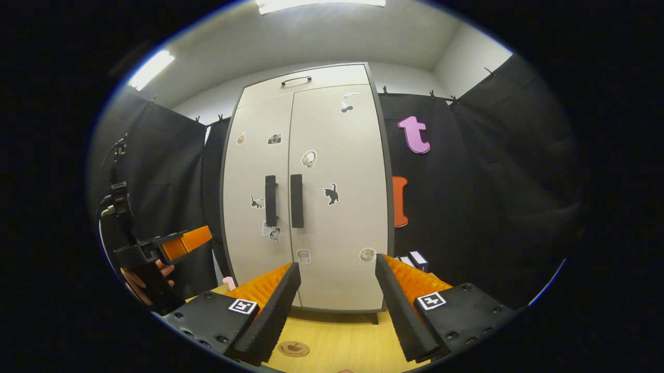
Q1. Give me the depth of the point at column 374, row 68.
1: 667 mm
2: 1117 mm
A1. 2: 1117 mm

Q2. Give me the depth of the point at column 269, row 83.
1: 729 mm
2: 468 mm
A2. 2: 468 mm

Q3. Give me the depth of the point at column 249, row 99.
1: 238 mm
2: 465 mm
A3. 2: 465 mm

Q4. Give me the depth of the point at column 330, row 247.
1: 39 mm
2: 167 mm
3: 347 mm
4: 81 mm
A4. 3: 347 mm

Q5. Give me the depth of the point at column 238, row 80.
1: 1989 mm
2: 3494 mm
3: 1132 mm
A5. 3: 1132 mm

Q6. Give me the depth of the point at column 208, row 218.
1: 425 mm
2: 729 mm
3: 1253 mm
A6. 2: 729 mm

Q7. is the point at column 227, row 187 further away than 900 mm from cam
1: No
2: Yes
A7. 1: No

